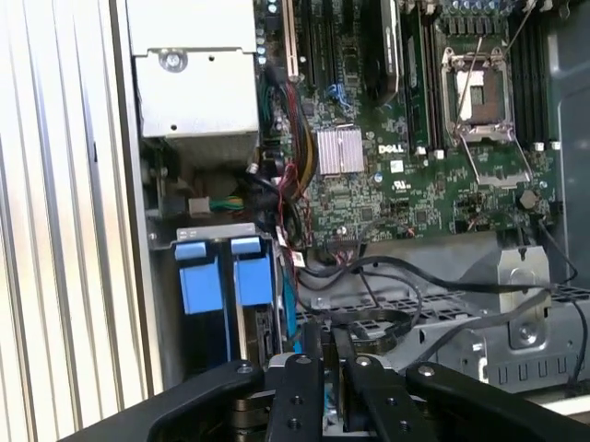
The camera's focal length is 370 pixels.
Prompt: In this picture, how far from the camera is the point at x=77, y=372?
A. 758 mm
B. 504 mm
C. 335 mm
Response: C

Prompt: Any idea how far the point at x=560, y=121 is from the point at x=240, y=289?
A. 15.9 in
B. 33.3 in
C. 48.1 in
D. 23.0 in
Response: A

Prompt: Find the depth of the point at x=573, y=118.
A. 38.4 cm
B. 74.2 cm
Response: A

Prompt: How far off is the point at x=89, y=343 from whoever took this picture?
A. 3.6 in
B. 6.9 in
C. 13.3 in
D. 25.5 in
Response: C

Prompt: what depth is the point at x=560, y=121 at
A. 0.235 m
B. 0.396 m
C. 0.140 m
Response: B

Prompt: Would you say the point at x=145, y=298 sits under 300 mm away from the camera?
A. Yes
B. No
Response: A

